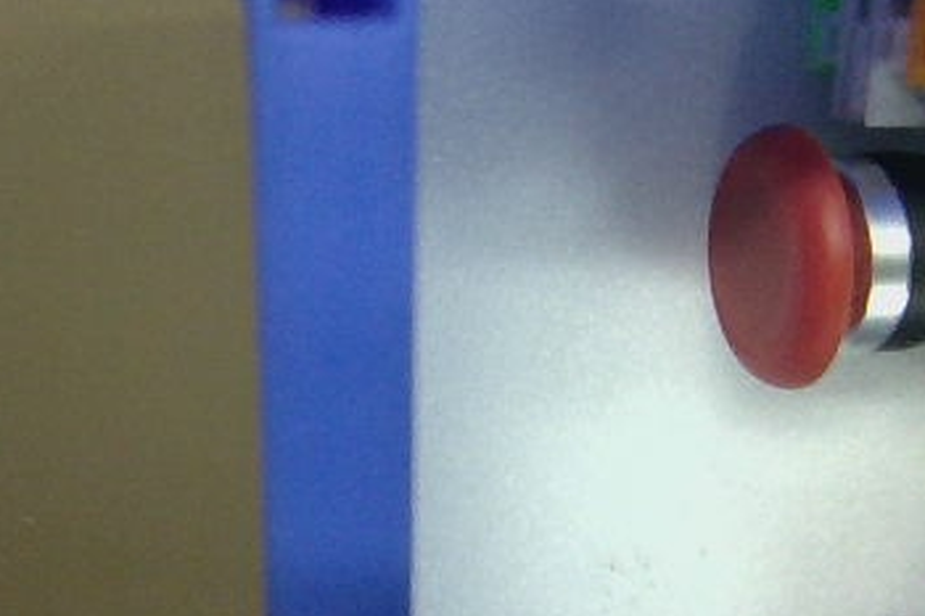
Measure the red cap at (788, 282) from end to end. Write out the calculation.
Physical size ~ 5.4 cm
Edge pixels: (788, 128), (788, 387)
Apparent size = 387 - 128 = 259 px
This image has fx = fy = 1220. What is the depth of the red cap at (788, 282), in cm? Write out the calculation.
Distance = focal length * physical size / apparent size = 1220 * 5.4 / 259 = 25.4 cm
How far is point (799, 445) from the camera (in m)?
0.297
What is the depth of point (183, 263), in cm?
29.7
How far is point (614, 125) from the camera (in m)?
0.282
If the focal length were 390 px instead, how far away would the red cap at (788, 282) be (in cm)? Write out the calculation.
Distance = focal length * physical size / apparent size = 390 * 5.4 / 259 = 8.1 cm
